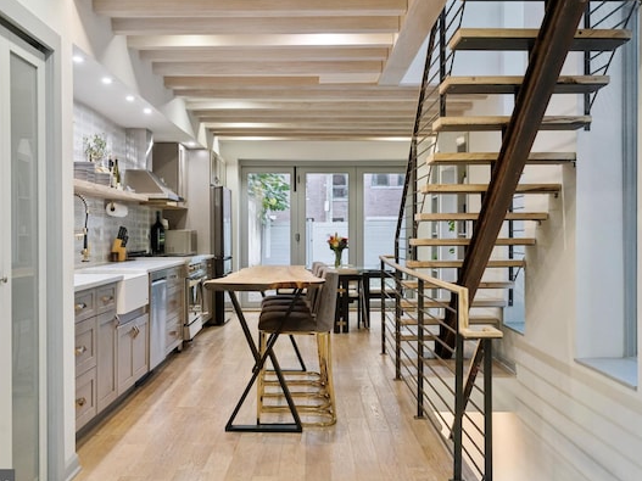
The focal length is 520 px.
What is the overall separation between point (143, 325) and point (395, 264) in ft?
6.35

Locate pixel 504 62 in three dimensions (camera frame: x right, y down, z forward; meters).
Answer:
(1.76, -1.71, 4.96)

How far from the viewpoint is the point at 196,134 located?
19.4 feet

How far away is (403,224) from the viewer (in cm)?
795

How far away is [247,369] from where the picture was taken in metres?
4.39

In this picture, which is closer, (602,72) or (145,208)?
(602,72)

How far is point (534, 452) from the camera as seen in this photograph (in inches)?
153

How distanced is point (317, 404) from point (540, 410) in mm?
1724

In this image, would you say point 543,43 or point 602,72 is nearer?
point 543,43

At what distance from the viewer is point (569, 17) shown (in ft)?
7.87

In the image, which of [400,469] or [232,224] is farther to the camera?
[232,224]

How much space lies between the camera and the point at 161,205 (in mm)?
5445

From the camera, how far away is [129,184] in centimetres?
485

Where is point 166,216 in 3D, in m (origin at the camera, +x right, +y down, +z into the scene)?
(-1.85, -0.29, 6.18)

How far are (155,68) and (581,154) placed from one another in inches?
130

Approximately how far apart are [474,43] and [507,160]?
708mm

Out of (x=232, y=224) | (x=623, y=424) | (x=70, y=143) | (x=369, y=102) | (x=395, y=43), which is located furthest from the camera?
(x=232, y=224)

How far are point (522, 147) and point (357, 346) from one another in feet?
9.94

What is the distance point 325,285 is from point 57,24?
1897 millimetres

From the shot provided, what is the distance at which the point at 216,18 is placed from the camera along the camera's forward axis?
3.32 meters

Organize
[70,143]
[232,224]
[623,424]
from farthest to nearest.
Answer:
[232,224] > [623,424] > [70,143]

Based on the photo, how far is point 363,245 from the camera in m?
7.94

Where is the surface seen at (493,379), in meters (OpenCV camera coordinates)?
(1.46, 1.17, 4.39)
